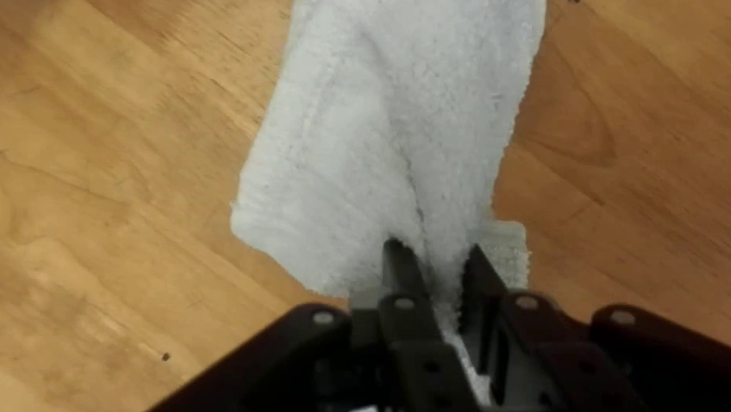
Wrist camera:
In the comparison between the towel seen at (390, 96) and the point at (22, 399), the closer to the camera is the towel seen at (390, 96).
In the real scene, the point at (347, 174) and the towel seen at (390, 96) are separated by 1.0 inches, point to point.
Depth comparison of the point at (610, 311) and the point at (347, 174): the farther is the point at (347, 174).
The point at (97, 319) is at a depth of 13.9 inches.
